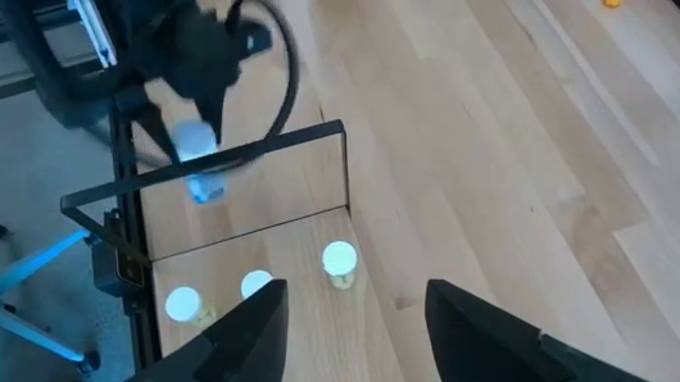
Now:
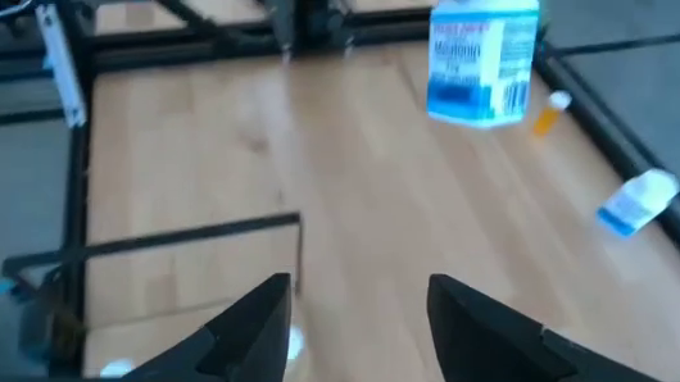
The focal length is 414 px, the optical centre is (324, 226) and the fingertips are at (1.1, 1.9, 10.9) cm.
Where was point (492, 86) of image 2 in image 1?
out of view
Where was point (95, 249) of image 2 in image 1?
[146, 177]
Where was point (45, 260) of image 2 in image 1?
[102, 195]
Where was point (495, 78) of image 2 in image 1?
out of view
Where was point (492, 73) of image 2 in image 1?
out of view
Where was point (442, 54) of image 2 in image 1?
out of view
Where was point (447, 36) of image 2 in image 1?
out of view
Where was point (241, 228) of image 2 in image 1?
[283, 145]
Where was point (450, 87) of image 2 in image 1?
out of view
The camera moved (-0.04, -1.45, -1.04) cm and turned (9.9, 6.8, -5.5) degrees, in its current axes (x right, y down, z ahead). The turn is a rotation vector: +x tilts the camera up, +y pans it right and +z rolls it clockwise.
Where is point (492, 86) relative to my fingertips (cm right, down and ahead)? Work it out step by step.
Same point in image 1: out of view, so can't triangulate
Depth ≈ 20.4 cm
Right of the camera = (x - centre x) * depth / focal length = (492 - 324) * 20.4 / 414 = 8.3 cm
Down from the camera = (y - centre y) * depth / focal length = (86 - 226) * 20.4 / 414 = -6.9 cm
From the fingertips = (right, down, depth) - fingertips = (8.3, -6.9, 20.4) - (1.1, 1.9, 10.9) = (7.2, -8.8, 9.5) cm
Between the fingers? no
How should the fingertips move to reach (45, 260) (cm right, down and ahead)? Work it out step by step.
Same point in image 1: (102, 195)
Lens distortion: small, but the shift is too small to rely on once the turn is undone
Depth ≈ 26.9 cm
Right of the camera ≈ -18.4 cm
Down from the camera ≈ 2.2 cm
From the fingertips = (right, down, depth) - fingertips = (-18.4, 2.2, 26.9) - (1.1, 1.9, 10.9) = (-19.5, 0.3, 16.0) cm
Between the fingers? no
